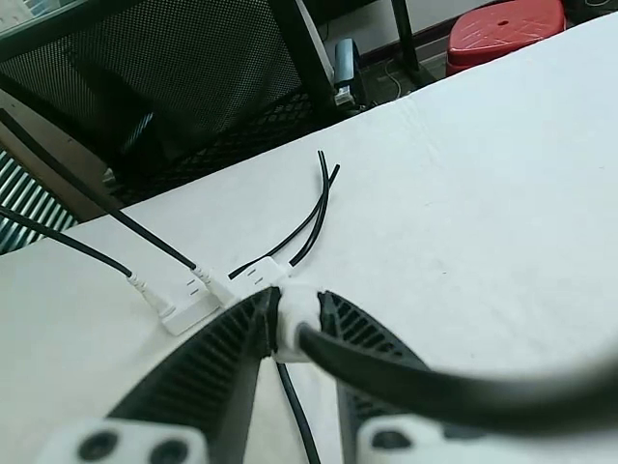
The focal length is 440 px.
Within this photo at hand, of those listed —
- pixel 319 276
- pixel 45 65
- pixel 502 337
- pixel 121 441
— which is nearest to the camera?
pixel 121 441

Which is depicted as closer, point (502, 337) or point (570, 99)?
point (502, 337)

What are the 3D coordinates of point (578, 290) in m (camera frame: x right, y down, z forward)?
(0.143, 0.034, 0.229)

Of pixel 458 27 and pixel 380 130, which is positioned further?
pixel 458 27

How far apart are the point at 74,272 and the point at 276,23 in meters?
0.379

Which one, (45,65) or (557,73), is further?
(45,65)

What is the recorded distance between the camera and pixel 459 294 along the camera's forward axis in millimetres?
253

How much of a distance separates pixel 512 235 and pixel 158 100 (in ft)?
1.739

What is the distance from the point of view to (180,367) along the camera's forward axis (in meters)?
0.093

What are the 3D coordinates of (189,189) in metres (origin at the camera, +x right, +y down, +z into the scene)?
(-0.117, -0.037, 0.450)

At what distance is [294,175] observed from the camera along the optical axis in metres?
0.392

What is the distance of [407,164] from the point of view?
1.123 ft

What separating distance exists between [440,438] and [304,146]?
363 millimetres

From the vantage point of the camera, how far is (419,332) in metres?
0.248

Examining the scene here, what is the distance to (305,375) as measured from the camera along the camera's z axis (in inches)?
10.15

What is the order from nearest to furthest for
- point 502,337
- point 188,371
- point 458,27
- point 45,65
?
point 188,371, point 502,337, point 45,65, point 458,27

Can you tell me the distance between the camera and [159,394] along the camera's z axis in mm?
86

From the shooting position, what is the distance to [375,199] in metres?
0.331

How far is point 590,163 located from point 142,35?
1.720ft

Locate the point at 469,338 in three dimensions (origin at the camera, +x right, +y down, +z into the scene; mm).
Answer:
(88, 60, 234)

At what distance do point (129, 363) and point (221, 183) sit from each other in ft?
0.612

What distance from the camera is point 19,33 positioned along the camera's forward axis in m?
0.549

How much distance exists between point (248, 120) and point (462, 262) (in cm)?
45.7
